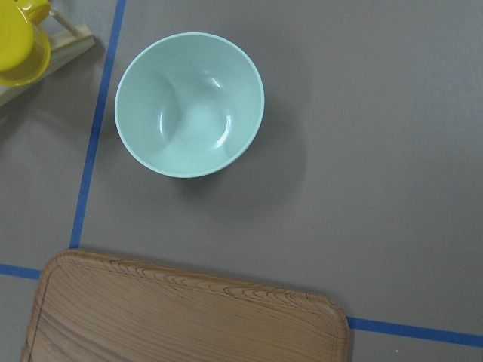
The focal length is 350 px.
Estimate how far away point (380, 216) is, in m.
0.332
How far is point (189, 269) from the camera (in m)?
0.342
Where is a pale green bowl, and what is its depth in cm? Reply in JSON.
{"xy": [190, 99], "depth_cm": 36.1}
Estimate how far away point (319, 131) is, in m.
0.352
